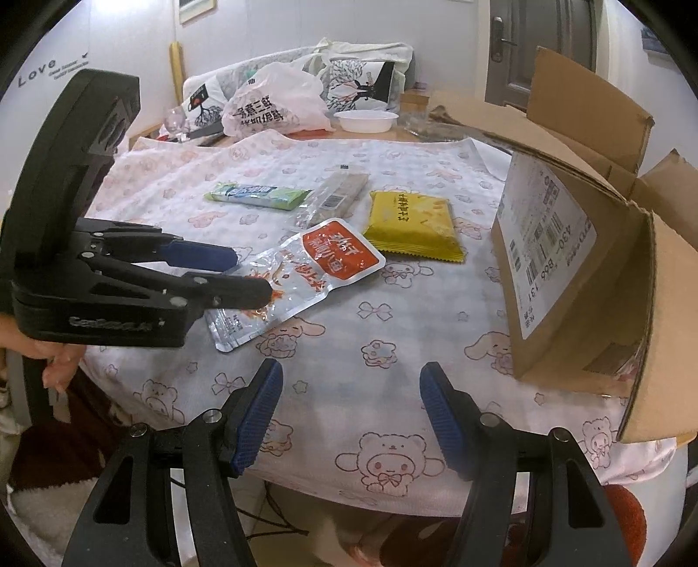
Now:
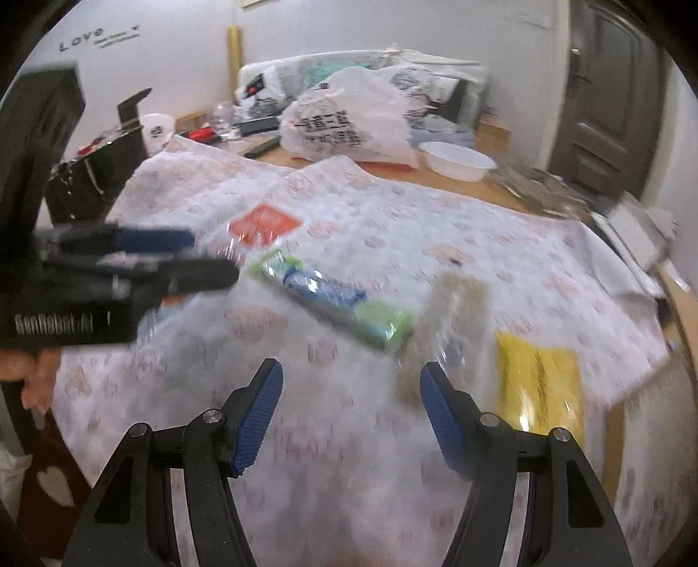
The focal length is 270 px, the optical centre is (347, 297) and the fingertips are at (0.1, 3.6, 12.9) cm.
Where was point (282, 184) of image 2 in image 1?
[225, 152]
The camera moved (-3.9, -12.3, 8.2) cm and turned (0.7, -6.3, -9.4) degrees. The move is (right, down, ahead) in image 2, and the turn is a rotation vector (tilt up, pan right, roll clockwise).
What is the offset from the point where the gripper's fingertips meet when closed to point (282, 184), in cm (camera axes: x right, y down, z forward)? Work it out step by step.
Same point in image 1: (225, 152)
Lens distortion: too large to triangulate
Depth by eye ~ 30.8 cm
Right of the camera ~ -8.1 cm
Down from the camera ~ -14.1 cm
From the fingertips = (right, down, depth) - fingertips = (-8.1, -14.1, 30.8) - (0.1, 3.6, 12.9) = (-8.2, -17.7, 17.9) cm
Between the fingers? no
